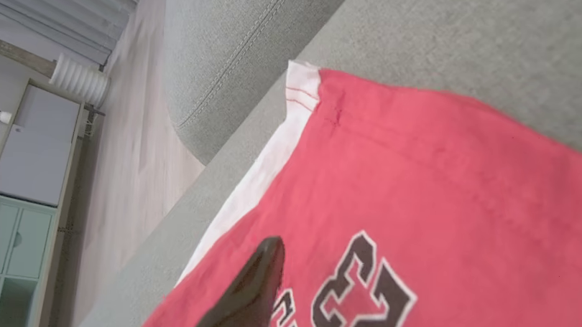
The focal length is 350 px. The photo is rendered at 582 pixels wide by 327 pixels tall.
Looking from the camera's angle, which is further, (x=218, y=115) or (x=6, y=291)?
(x=6, y=291)

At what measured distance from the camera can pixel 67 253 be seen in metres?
2.423

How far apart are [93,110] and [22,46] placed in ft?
3.088

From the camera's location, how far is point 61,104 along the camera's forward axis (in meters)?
2.722

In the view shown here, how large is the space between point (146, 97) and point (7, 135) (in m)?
0.912

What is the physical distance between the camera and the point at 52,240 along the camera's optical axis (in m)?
2.076

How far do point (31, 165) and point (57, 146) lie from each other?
223 millimetres

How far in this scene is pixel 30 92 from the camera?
2.626 m

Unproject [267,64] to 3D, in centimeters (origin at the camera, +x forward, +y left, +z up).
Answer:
(39.4, 2.2, 10.0)

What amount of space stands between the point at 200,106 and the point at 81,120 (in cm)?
267.3

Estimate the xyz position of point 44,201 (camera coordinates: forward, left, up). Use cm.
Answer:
(217.6, 136.8, -22.6)

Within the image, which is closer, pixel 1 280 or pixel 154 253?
pixel 154 253

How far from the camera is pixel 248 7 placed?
37.9 centimetres

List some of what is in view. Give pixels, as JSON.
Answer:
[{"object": "shorts", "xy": [499, 218]}]

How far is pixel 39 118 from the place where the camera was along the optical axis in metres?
2.532

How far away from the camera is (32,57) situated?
3032 mm

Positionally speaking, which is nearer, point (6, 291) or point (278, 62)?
point (278, 62)

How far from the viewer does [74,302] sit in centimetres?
195.9
